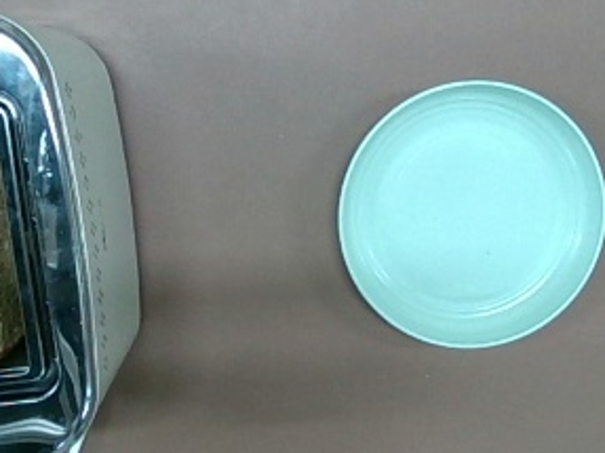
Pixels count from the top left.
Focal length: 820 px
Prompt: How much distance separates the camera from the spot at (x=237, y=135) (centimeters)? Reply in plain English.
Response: I'd say 60.2 cm.

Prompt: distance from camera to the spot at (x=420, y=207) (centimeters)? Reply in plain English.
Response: Close to 61.3 cm.

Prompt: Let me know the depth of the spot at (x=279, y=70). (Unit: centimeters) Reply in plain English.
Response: The spot at (x=279, y=70) sits about 59.5 cm away.

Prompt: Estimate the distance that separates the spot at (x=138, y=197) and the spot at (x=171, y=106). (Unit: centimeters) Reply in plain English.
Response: It comes to 7.2 cm.

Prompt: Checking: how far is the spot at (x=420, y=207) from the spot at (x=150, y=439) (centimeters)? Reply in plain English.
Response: Straight line: 27.5 cm.

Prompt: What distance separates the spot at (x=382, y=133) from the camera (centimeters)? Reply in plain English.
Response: Looks like 59.3 cm.

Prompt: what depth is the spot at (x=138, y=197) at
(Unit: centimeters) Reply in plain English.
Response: It's roughly 60.7 cm from the lens.

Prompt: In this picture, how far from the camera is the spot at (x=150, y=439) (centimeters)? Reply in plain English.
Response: The spot at (x=150, y=439) sits about 64.0 cm away.

